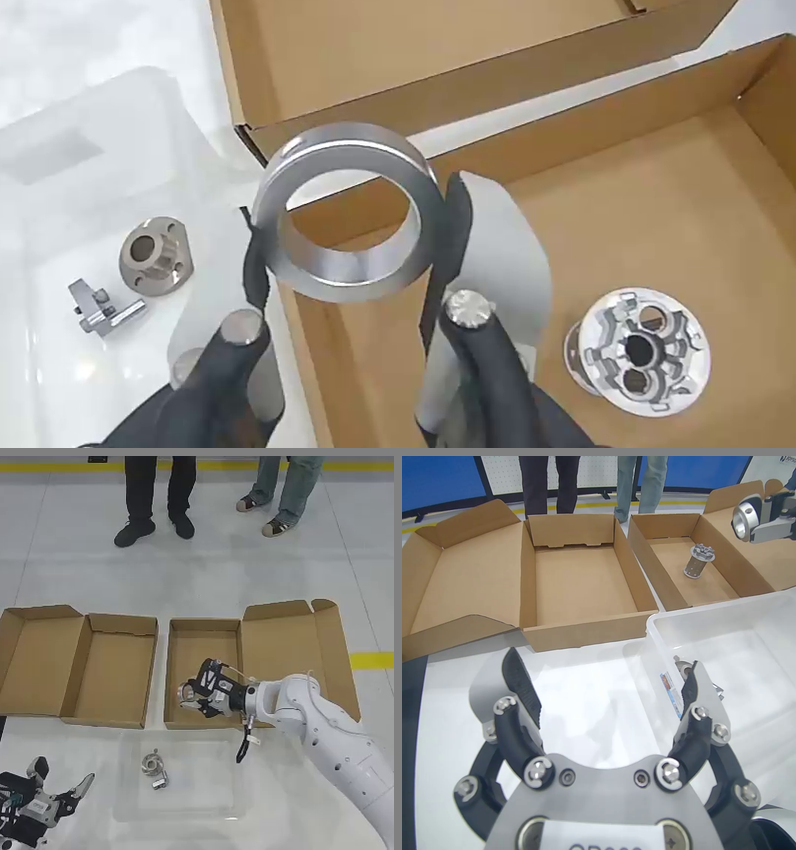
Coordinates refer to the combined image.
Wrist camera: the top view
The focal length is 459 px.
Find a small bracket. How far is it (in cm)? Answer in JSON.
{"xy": [97, 310], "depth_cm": 29.4}
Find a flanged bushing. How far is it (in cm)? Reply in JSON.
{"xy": [155, 256], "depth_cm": 30.1}
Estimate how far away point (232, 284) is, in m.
0.100
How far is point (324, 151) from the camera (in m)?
0.107
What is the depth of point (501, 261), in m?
0.092
